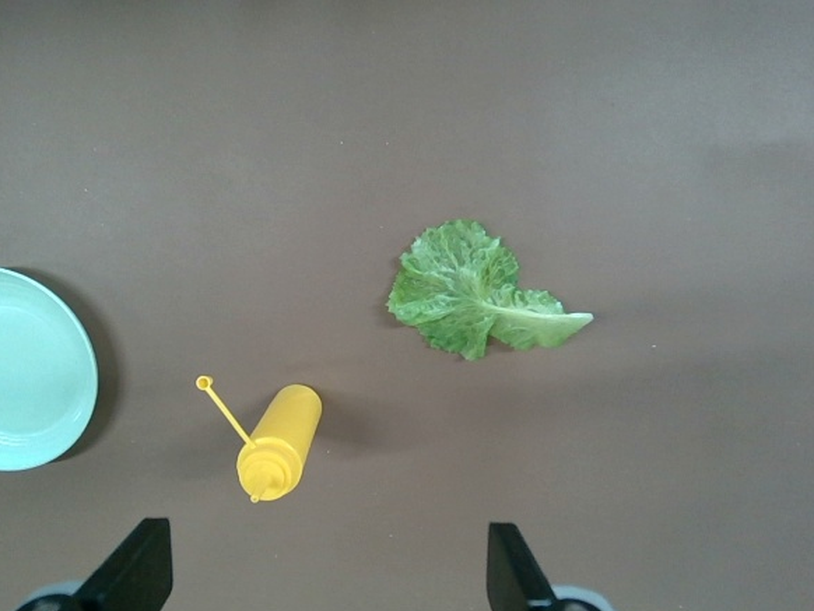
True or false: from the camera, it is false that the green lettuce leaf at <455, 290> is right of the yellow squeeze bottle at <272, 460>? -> False
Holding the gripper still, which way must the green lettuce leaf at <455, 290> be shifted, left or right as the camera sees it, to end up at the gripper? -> Left
